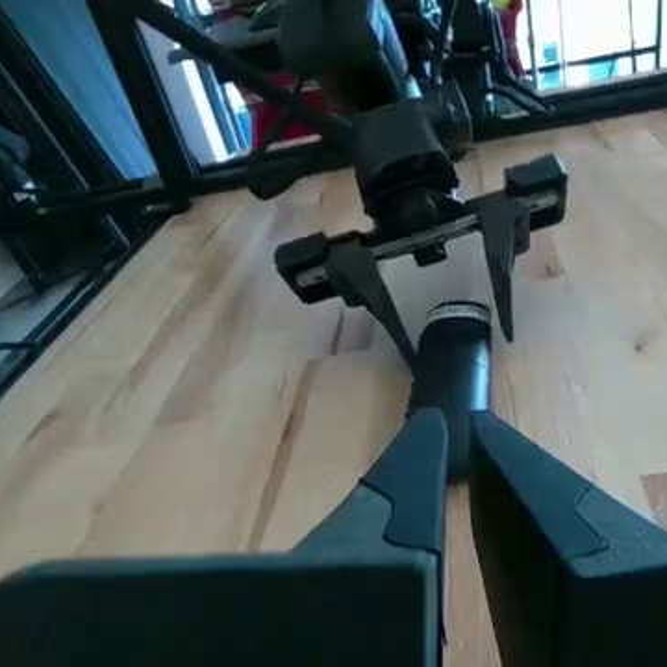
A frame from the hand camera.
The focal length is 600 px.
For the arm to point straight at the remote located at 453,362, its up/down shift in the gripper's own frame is 0.071 m down.
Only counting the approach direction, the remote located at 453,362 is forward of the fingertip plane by 0.201 m.
